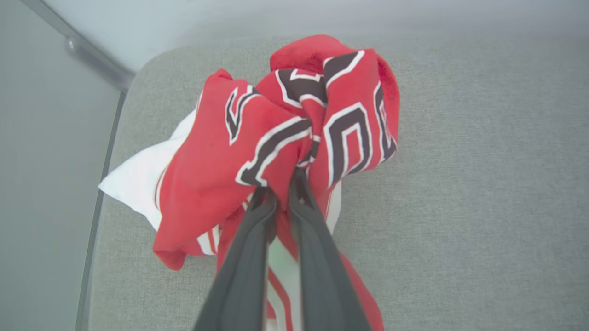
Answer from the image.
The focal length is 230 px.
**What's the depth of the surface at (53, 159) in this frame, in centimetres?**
Roughly 42.0 centimetres from the viewpoint.

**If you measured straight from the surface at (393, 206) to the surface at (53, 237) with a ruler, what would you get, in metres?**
It comes to 0.602 metres.

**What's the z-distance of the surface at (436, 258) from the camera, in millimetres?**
208 millimetres from the camera.

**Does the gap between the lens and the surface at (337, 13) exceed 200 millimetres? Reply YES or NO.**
YES

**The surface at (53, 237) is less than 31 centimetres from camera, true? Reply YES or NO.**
NO

